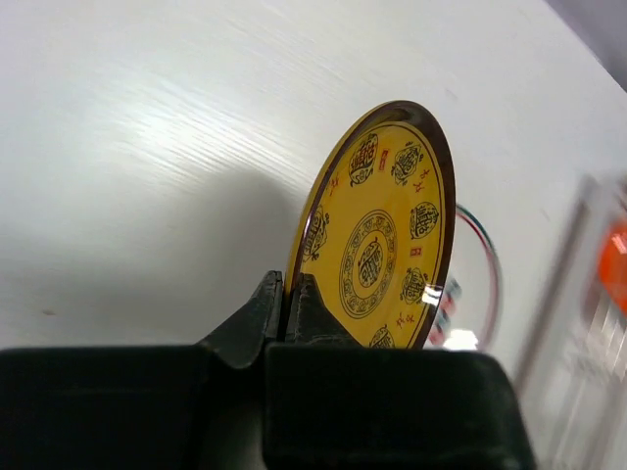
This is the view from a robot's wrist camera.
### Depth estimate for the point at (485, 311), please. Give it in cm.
39.3 cm, roughly.

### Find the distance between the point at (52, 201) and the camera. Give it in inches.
The depth is 10.2 in.

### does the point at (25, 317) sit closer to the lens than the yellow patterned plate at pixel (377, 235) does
no

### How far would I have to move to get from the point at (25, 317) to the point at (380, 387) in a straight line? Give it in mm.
It's about 303 mm.

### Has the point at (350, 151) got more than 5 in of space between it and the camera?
yes

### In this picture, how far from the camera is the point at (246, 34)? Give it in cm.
Roughly 30.3 cm from the viewpoint.

